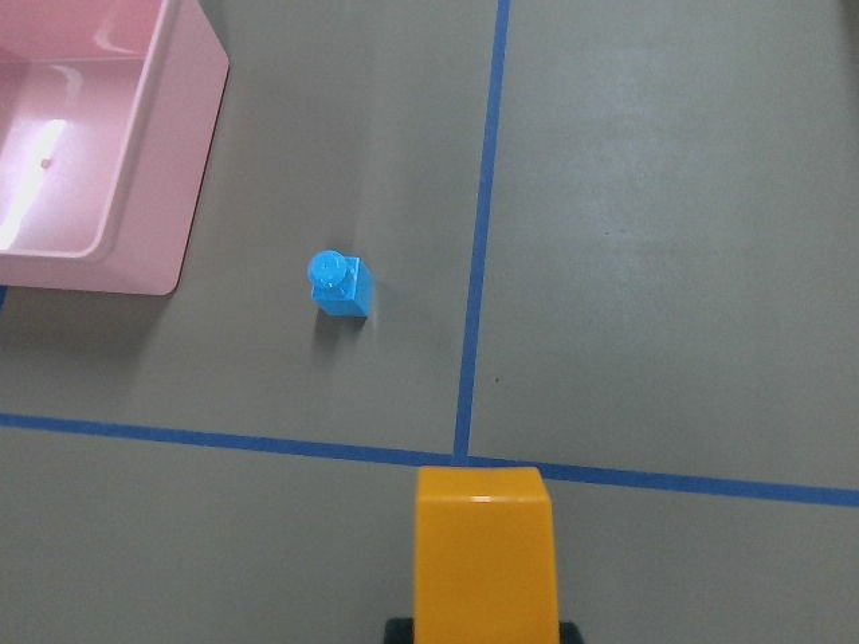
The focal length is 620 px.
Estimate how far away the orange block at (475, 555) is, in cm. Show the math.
True span: about 3.2 cm
Endpoints: (415, 555), (553, 555)
Apparent span = 553 - 415 = 138 px
Distance from the camera = focal length * true span / apparent span = 620 * 3.2 / 138 = 14.4 cm
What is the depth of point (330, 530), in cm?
41.2
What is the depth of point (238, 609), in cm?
40.8
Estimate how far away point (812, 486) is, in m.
0.372
